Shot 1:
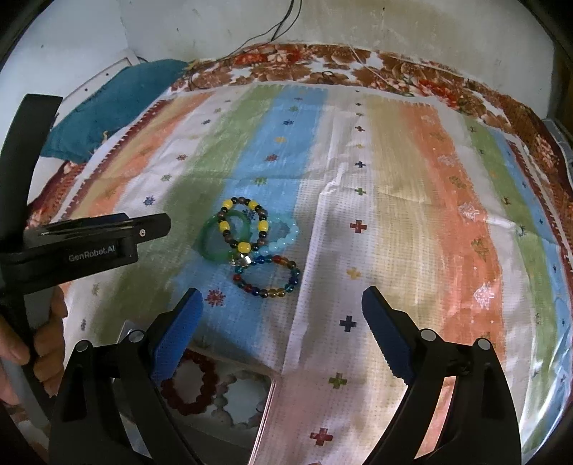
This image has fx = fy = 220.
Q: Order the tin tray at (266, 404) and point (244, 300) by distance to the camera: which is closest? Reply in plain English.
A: Should be the tin tray at (266, 404).
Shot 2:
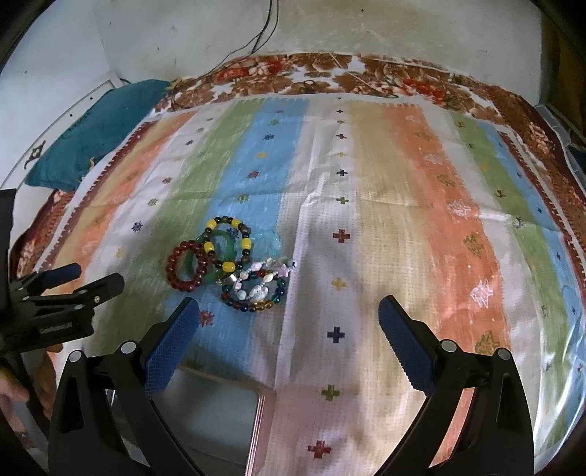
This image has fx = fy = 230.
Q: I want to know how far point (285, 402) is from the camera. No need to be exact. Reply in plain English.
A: Somewhere near 167 mm.
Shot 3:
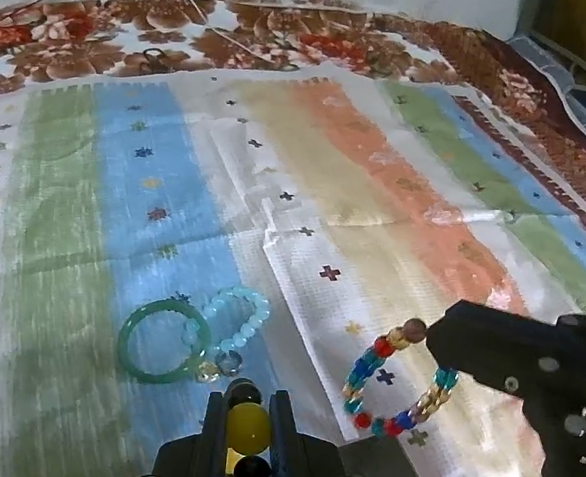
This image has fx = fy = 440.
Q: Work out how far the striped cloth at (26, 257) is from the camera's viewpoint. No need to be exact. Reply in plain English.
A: Roughly 354 mm.
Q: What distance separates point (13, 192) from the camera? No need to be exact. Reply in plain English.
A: Depth: 411 mm.
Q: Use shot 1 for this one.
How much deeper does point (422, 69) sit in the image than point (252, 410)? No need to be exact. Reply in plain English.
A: The gap is 339 mm.
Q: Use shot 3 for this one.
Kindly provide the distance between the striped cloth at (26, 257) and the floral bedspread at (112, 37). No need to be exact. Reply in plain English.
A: Estimated: 578 mm.
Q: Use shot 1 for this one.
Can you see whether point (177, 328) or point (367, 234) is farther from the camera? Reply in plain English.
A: Probably point (367, 234).
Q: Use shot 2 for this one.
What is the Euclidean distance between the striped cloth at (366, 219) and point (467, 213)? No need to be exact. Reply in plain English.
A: That's roughly 170 mm.
